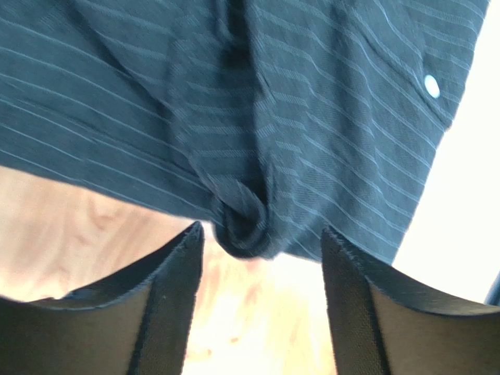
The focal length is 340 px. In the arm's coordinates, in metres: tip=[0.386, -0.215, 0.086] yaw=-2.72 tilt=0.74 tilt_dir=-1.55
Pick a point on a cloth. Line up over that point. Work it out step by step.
Cloth: pixel (250, 115)
Where the gripper would land: (237, 210)
Error right in the image ≈ 0.008 m
Error up in the image ≈ 0.051 m
Image right, in the arm's axes = (cos(yaw), sin(yaw)) = (cos(-2.72), sin(-2.72)) = (-0.912, -0.409)
Image up, in the arm's axes = (-sin(yaw), cos(yaw)) = (0.409, -0.912)
Move = error right * image right + error up * image up = 0.008 * (-0.912, -0.409) + 0.051 * (0.409, -0.912) = (0.014, -0.050) m
New position = tip + move = (0.386, -0.215) + (0.014, -0.050) = (0.400, -0.265) m
Distance to move = sqrt(0.014^2 + (-0.050)^2) = 0.052 m
Already lined up (within 0.02 m)? 0.052 >= 0.02, so no
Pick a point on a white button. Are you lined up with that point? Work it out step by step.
White button: pixel (430, 82)
Where the gripper would land: (237, 210)
Error right in the image ≈ 0.126 m
Error up in the image ≈ 0.074 m
Image right, in the arm's axes = (cos(yaw), sin(yaw)) = (cos(-2.72), sin(-2.72)) = (-0.912, -0.409)
Image up, in the arm's axes = (-sin(yaw), cos(yaw)) = (0.409, -0.912)
Move = error right * image right + error up * image up = 0.126 * (-0.912, -0.409) + 0.074 * (0.409, -0.912) = (-0.085, -0.119) m
New position = tip + move = (0.386, -0.215) + (-0.085, -0.119) = (0.301, -0.334) m
Distance to move = sqrt((-0.085)^2 + (-0.119)^2) = 0.146 m
Lined up (within 0.02 m)? 0.146 >= 0.02, so no
